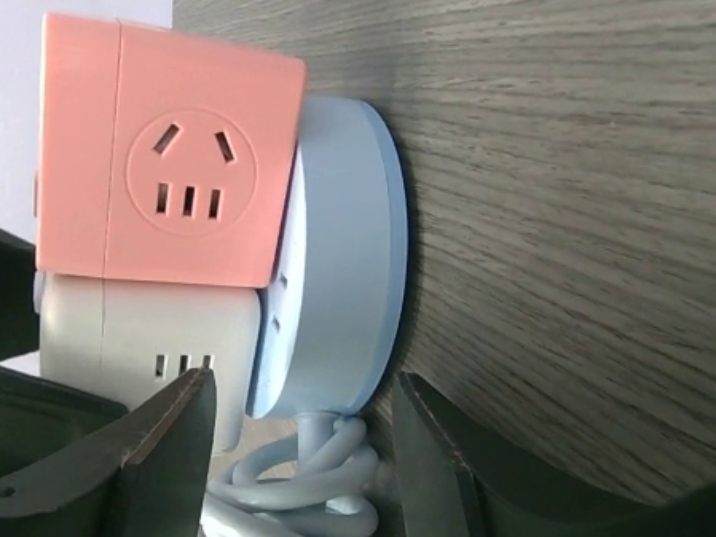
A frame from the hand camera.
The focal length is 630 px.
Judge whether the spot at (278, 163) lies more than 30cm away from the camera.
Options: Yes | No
No
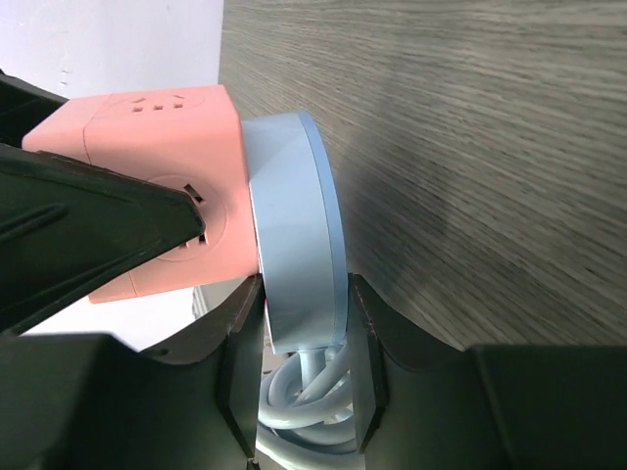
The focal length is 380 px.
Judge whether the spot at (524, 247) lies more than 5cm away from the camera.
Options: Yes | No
Yes
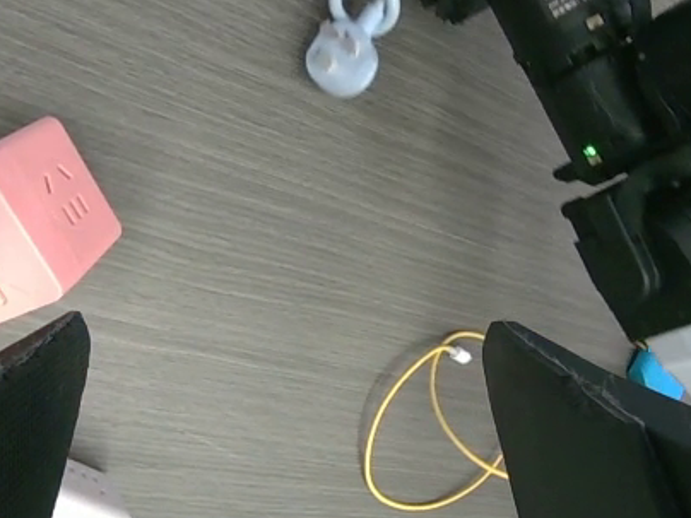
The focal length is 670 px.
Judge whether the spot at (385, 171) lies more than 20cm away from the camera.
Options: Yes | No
Yes
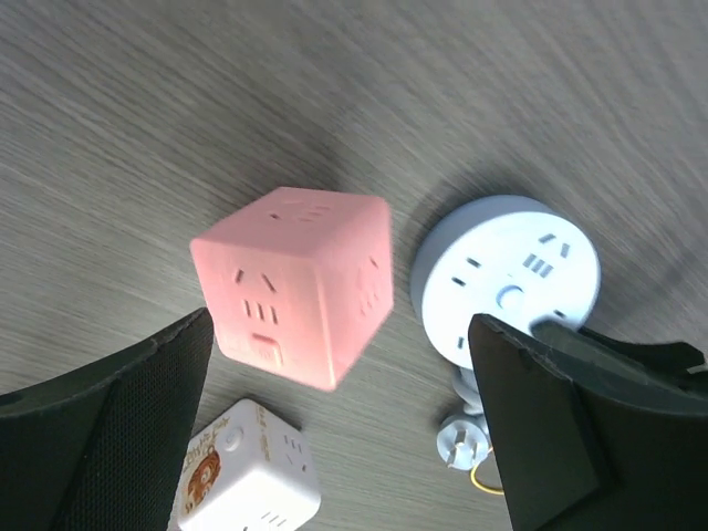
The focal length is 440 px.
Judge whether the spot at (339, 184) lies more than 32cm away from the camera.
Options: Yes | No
No
